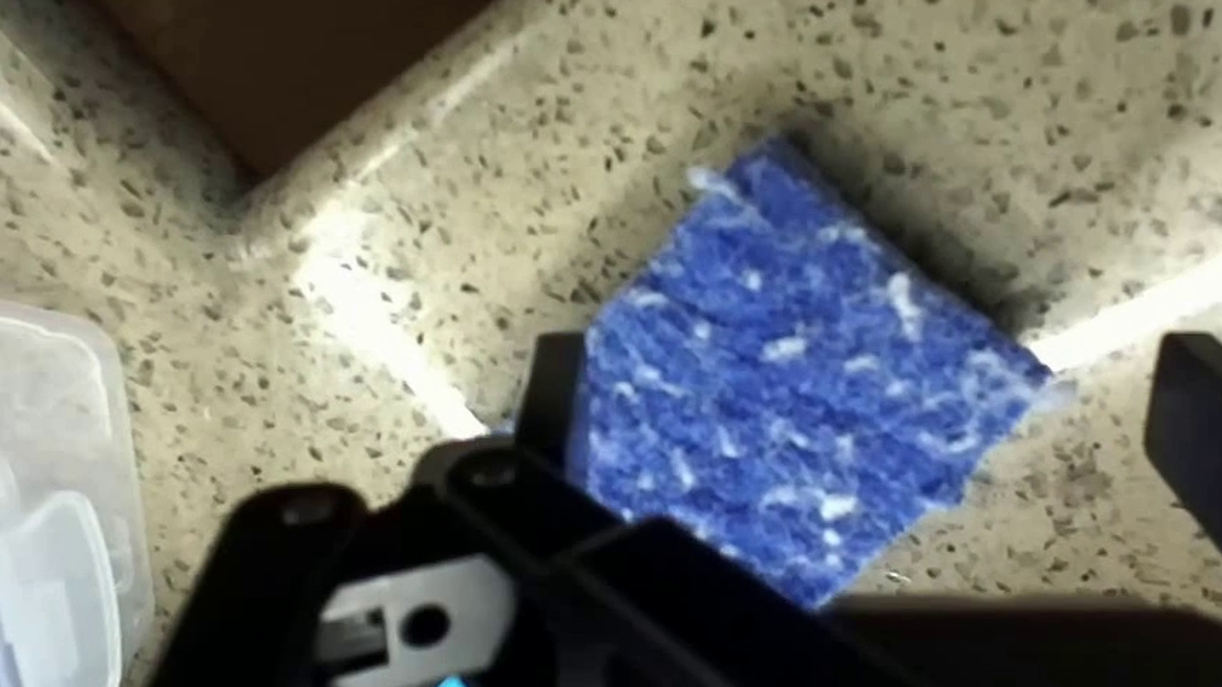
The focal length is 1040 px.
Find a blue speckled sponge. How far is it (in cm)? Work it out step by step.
Location: (810, 390)
Edge pixels: (636, 278), (933, 508)
Size in the image = √((933 − 636)² + (508 − 278)²) = 376 px
Real size ≈ 6.6 cm
Depth = focal length × real size ÷ size in the image = 1040 × 6.6 ÷ 376 = 18.3 cm
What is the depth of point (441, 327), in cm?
21.2
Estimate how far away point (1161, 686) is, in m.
0.09
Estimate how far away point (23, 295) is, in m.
0.23
